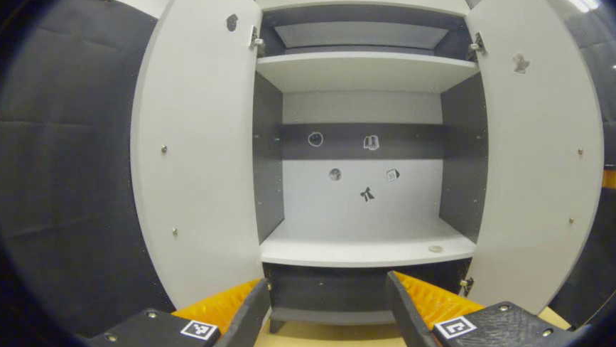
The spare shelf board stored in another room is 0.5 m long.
### Give me the range from the camera to the cabinet seen at (364, 119). No need to be exact.
Close to 26 inches.

### I want to know how far point (409, 43) is from the camera. No need to be exact.
About 21 inches.

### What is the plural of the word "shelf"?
Shelves

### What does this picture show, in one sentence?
It shows an orange and black gripper in front of a white and grey cabinet with its doors wide open.

### From point (470, 277), how far is the cabinet seen at (364, 119)? No need to be exact.
Somewhere around 23 inches.

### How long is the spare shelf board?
The spare shelf board is 0.5 m long.

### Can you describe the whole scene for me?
A white and dark grey cabinet stands with both doors open, showing its nearly empty shelves. Several small black-and-white stickers are on its back panel, and there is one on each door. Two gripper fingers with orange parts and square printed markers reach in from the bottom of the view.

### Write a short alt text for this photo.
Open, nearly empty cabinet facing a gripper

### Checking: how far is point (319, 70) from my camera right now? No need to be exact.
Roughly 19 inches.

